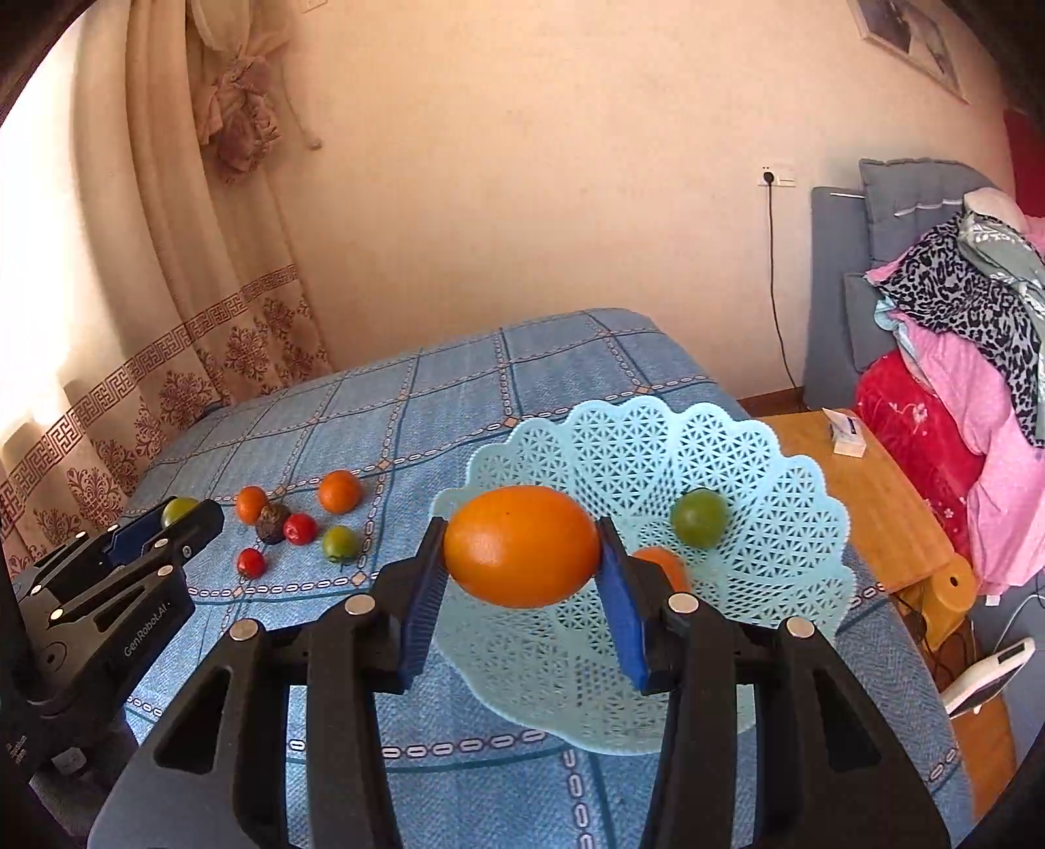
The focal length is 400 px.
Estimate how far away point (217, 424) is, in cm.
54.7
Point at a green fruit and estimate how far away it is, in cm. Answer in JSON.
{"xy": [702, 511], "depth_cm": 20.4}
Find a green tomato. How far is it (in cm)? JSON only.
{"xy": [179, 505], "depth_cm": 14.8}
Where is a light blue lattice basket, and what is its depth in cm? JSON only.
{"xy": [542, 667], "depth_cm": 16.4}
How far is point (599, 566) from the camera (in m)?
0.11
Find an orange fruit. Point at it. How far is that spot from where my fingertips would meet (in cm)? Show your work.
Where the fingertips would meet: at (521, 538), depth ~ 12.9 cm
Orange fruit: at (516, 546), depth ~ 9.9 cm
Forward = object depth - fingertip depth = 9.9 - 12.9 = -3.0 cm
Right of the fingertips ~ -0.1 cm
Down from the fingertips ~ -0.6 cm
Total distance = sqrt(forward**2 + right**2 + down**2) = sqrt((-3.0)**2 + (-0.1)**2 + (-0.6)**2) = 3.1 cm
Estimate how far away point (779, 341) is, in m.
1.24
